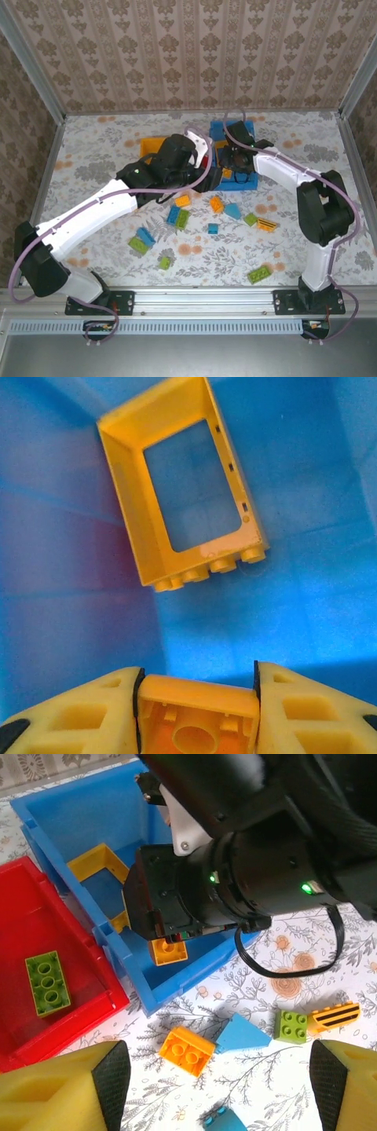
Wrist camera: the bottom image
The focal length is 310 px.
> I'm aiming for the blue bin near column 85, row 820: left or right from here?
left
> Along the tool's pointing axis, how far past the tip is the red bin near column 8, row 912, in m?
approximately 0.250 metres
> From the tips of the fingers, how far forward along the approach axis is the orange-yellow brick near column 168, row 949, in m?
approximately 0.171 metres
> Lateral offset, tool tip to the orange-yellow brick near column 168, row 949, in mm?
left: 43 millimetres
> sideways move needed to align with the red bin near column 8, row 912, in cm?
left: 23.3 centimetres
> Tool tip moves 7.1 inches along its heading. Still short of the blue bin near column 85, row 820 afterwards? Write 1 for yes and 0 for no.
1
